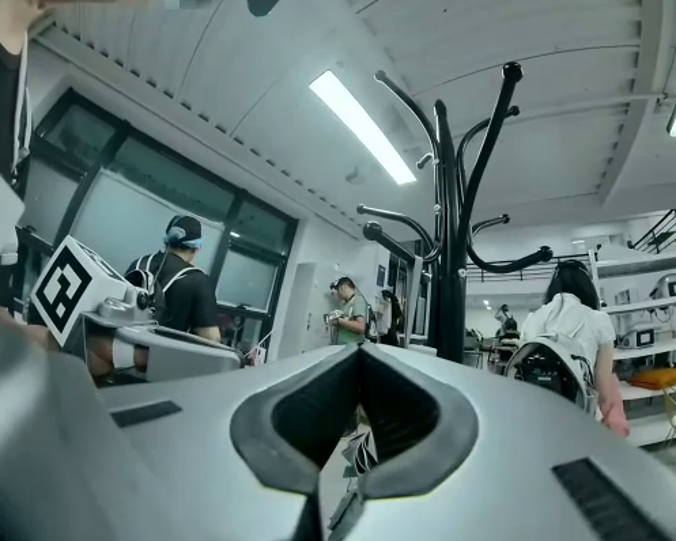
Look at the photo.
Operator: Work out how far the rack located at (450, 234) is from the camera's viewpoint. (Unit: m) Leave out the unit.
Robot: 0.247
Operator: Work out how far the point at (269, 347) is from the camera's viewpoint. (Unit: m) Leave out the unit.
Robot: 2.847
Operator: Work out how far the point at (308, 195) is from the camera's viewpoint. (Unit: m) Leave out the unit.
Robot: 2.797
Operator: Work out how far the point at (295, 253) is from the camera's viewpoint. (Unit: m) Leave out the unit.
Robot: 2.966
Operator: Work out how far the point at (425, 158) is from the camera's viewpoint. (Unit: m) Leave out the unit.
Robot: 0.419
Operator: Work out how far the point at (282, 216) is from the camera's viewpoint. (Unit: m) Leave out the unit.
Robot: 3.062
